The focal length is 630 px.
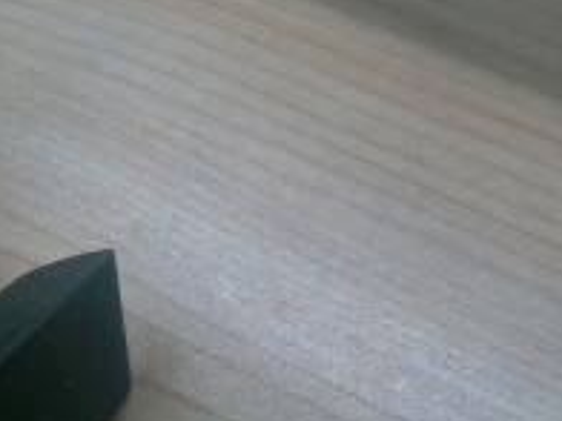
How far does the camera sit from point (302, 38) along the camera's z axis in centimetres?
16.1

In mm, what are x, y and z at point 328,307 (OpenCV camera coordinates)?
(10, 20, 124)

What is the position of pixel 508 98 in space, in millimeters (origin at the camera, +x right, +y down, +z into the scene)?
(55, -27, 145)

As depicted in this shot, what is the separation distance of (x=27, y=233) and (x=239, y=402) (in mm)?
61

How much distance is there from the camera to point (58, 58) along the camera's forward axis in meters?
0.167

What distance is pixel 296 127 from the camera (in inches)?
5.81

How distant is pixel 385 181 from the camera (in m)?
0.137

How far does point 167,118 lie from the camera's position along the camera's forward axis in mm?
153

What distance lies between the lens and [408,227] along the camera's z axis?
0.131m

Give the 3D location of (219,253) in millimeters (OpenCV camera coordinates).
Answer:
(-12, 9, 134)

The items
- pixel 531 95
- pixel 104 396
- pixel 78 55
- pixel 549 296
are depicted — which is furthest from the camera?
pixel 78 55

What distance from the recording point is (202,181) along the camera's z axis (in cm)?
14.3

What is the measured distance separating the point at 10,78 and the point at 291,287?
0.301 ft

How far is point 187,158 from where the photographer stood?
0.482ft

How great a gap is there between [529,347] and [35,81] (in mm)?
132

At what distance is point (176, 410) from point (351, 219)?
5.2 centimetres

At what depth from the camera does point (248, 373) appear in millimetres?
120

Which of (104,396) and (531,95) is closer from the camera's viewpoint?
(104,396)

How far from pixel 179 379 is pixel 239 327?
0.015 meters

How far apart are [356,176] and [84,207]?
6.0 cm

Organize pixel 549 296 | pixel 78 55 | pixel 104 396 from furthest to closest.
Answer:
pixel 78 55 > pixel 549 296 > pixel 104 396

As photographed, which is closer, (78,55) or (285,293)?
(285,293)

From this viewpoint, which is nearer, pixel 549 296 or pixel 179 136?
pixel 549 296
